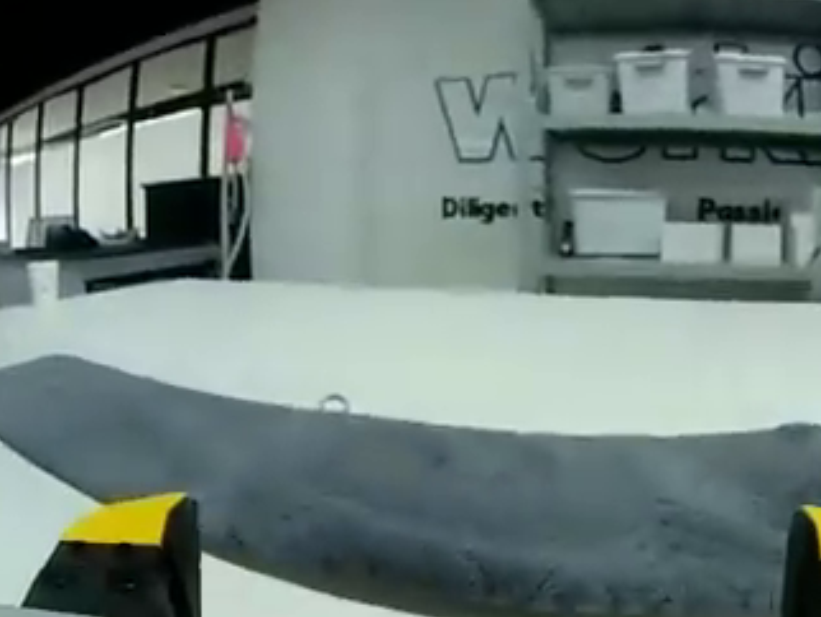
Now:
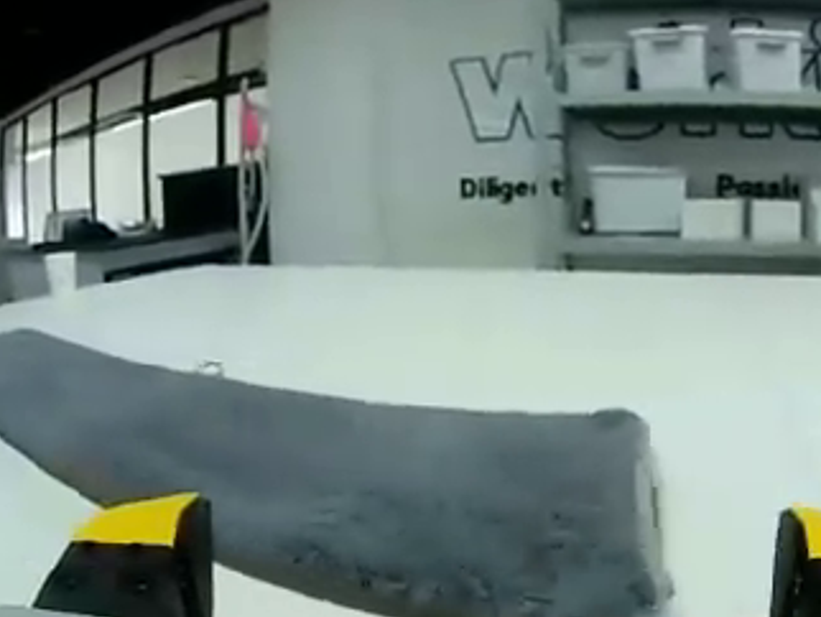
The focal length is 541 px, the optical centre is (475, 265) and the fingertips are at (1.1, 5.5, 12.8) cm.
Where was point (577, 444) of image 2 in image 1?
[573, 462]
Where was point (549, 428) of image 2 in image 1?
[546, 446]
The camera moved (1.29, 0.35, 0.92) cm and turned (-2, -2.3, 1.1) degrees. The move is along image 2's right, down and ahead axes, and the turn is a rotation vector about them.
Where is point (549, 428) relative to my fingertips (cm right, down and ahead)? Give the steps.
In image 1: (546, 446)
Lens distortion: small
Without the rotation = (546, 446) rotated by (2, 2.3, -1.1) degrees = (571, 425)
Parallax in x = 571 - 549 = 22 px
Pixels from centre = 571 - 475 = 96 px
Depth = (focal length * move right - pixels from centre * move ahead) / parallax = (541 * 1.29 - 96 * 0.92) / 22 = (697.89 - 88.32) / 22 = 609.57 / 22 = 27.7 cm
Right of the camera ~ 3.9 cm
Down from the camera ~ 8.7 cm
From the fingertips = (right, down, depth) - fingertips = (3.9, 8.7, 27.7) - (1.1, 5.5, 12.8) = (2.8, 3.2, 14.9) cm
Between the fingers? no
